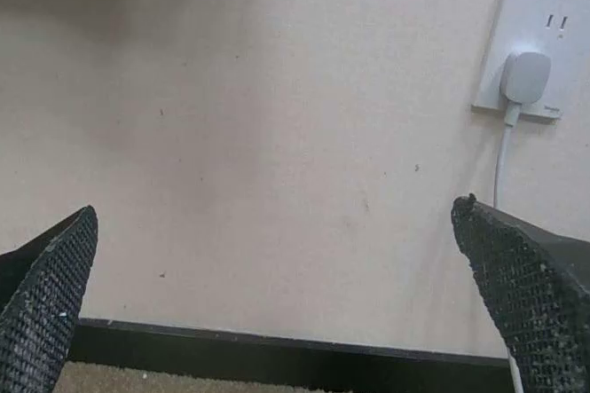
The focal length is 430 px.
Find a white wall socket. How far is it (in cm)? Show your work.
Location: (549, 21)
Endpoints: (490, 39), (582, 63)
Size in the image = √((582 - 490)² + (63 - 39)²) = 95 px
Real size ≈ 9.4 cm
Depth = focal length × real size / size in the image = 430 × 9.4 / 95 = 42.5 cm
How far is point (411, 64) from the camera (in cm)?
43.4
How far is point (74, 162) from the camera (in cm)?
48.6
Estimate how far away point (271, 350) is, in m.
0.53
